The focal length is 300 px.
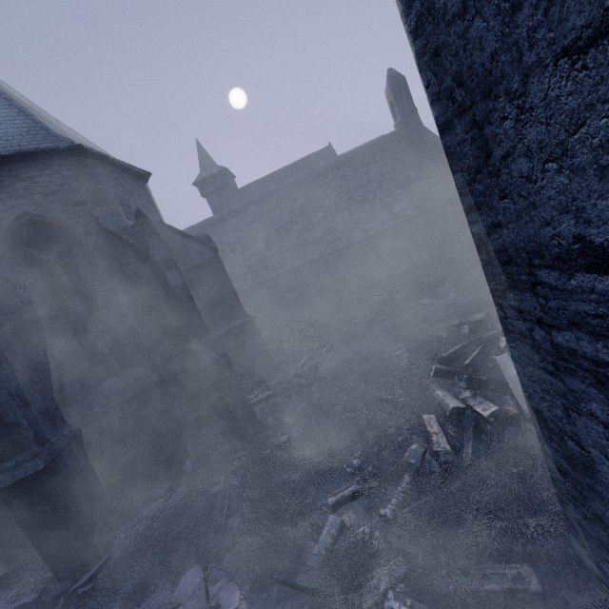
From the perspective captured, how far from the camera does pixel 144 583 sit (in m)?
4.38

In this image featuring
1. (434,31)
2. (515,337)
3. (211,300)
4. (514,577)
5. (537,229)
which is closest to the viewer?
(537,229)

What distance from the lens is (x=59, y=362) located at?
19.5ft

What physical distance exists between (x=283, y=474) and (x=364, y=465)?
4.80 feet

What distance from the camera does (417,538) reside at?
11.1ft

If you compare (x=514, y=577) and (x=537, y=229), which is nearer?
(x=537, y=229)

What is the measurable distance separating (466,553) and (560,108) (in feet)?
13.0

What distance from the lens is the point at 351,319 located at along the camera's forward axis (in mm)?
12812

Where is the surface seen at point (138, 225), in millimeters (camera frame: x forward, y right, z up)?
(6309, -3440, 1646)

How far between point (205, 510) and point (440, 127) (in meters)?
6.43

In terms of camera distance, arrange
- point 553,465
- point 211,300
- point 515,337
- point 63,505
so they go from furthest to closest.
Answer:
1. point 211,300
2. point 63,505
3. point 553,465
4. point 515,337

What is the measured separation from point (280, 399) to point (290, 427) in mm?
1181

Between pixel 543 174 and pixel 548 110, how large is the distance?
0.92 ft

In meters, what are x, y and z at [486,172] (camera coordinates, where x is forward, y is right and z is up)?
(1.88, 1.12, 0.81)

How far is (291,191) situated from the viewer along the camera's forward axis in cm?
2358

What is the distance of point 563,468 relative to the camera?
7.97ft

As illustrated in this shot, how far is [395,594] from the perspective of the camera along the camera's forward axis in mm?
3115

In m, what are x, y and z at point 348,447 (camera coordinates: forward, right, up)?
(5.38, 0.78, -2.53)

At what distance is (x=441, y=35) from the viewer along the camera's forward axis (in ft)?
5.84

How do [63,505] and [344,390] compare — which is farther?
[344,390]

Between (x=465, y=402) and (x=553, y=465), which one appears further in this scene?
(x=465, y=402)

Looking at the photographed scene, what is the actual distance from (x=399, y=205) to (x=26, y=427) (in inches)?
765

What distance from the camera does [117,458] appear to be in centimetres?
615
